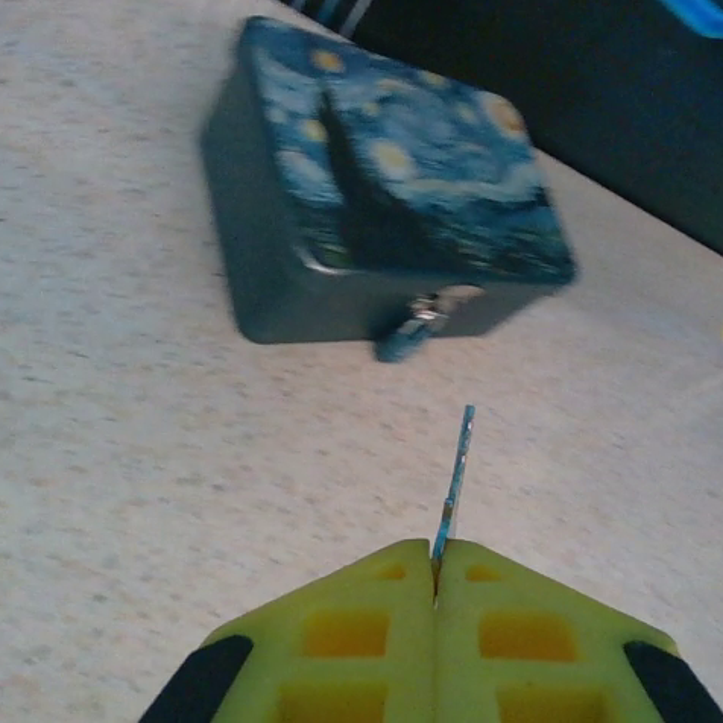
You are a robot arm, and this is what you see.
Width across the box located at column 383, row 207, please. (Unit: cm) 18.0
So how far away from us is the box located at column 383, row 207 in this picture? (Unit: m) 0.256
